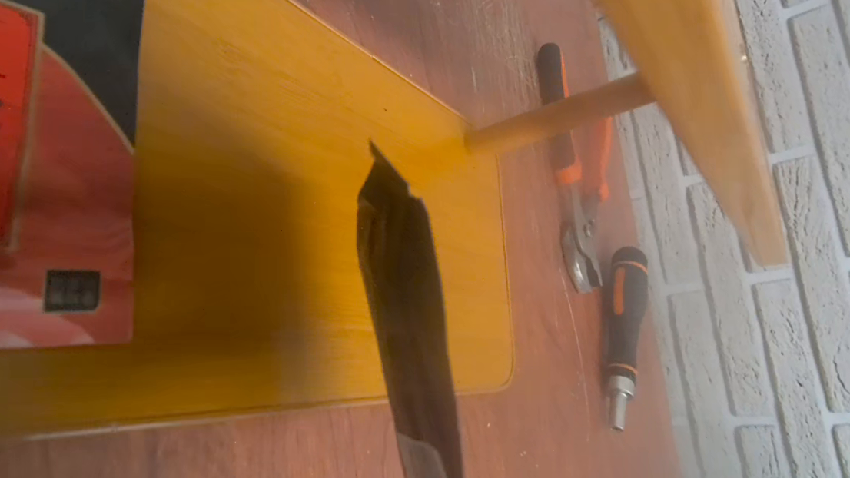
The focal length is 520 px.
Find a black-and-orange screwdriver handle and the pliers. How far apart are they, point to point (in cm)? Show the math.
Black-and-orange screwdriver handle: at (626, 267), depth ≈ 45.1 cm
Pliers: at (586, 193), depth ≈ 44.8 cm
Gap across the image ≈ 7.0 cm
Depth gap = 45.1 − 44.8 = 0.3 cm
Distance = √(gap across the image² + depth gap²) = √(7.0² + 0.3²) = 7.0 cm
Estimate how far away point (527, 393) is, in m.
0.304
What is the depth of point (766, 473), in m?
0.573
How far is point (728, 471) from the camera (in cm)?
59.2
